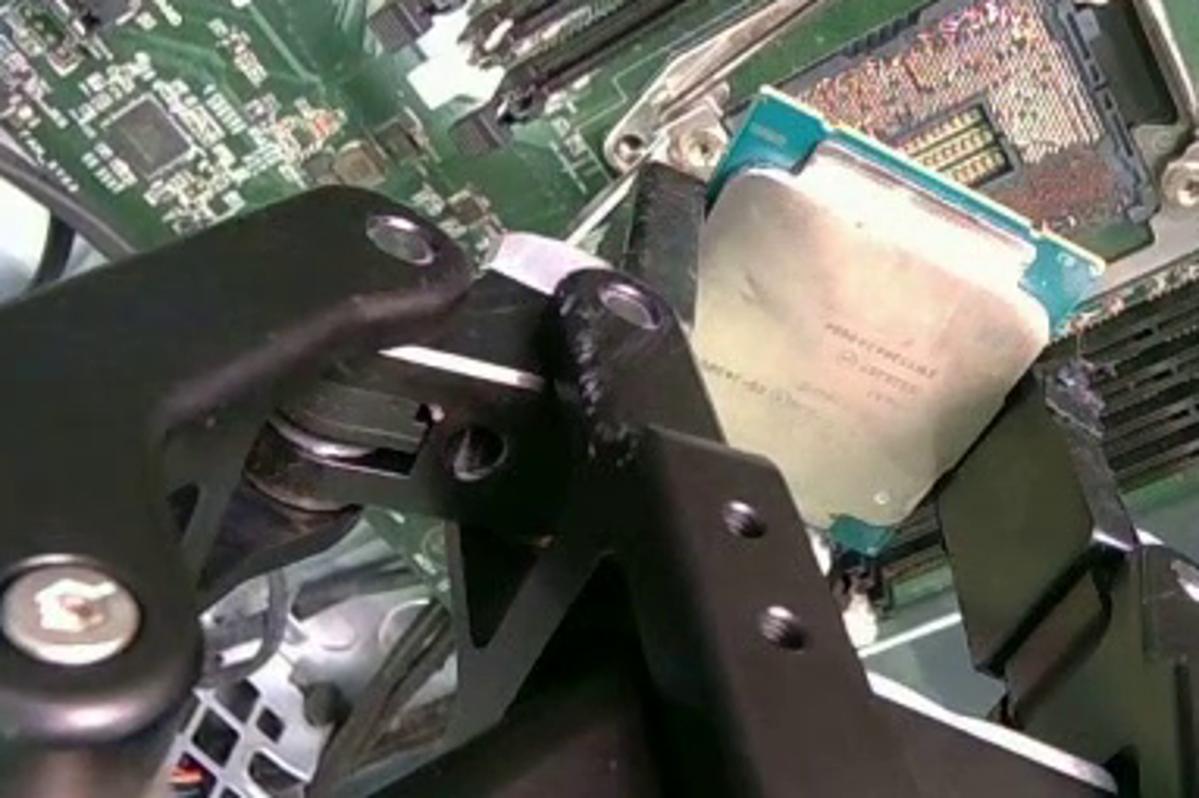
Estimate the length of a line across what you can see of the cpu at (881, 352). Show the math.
True size ~ 4.0 cm
Edge pixels: (698, 251), (994, 414)
Size in the image = sqrt((994 - 698)**2 + (414 - 251)**2) = 338 px
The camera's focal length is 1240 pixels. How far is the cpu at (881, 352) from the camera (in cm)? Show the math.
Distance = focal length * true size / size in the image = 1240 * 4.0 / 338 = 14.7 cm
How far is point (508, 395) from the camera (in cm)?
11.0
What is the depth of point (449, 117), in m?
0.21
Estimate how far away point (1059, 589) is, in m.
0.13
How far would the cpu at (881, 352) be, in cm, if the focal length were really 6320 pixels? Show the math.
Distance = focal length * true size / size in the image = 6320 * 4.0 / 338 = 74.8 cm
